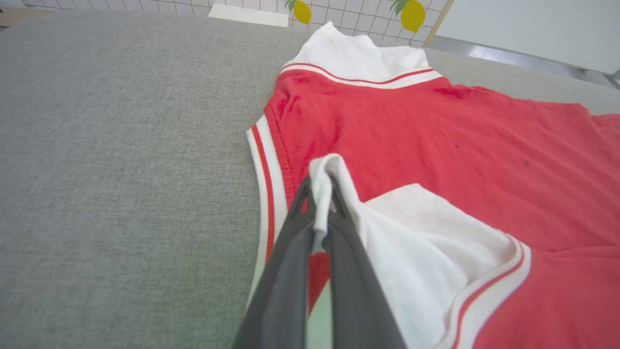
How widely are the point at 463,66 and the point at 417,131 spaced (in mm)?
163

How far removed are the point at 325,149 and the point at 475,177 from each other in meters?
0.12

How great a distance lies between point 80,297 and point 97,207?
0.05 m

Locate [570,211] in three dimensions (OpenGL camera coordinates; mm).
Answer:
(208, -36, -176)

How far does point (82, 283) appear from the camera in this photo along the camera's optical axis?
0.11 m

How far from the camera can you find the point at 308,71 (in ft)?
0.65

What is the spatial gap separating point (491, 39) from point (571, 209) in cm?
111.0

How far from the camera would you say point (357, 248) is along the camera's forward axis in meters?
0.07

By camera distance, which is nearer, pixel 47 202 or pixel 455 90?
pixel 47 202

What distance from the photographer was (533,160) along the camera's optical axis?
7.88 inches

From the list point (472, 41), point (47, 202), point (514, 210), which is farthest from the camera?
point (472, 41)

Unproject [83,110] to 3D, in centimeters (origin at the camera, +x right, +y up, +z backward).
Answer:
(-16.6, 4.1, -16.8)

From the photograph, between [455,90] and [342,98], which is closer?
[342,98]

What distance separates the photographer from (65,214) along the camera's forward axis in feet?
0.41

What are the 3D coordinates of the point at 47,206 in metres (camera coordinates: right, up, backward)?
(-0.149, -0.023, -0.127)

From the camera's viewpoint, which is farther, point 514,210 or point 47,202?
point 514,210

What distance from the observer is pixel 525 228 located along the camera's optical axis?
16.1cm

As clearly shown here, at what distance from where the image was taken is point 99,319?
4.07 inches

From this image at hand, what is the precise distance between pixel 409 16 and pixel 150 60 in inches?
30.29

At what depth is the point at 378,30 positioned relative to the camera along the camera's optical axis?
0.75 metres

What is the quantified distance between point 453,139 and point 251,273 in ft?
0.62

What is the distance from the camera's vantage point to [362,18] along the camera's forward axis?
0.72 metres

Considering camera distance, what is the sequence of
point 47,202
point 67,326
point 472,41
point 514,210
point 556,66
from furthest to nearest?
point 556,66 > point 472,41 > point 514,210 > point 47,202 > point 67,326
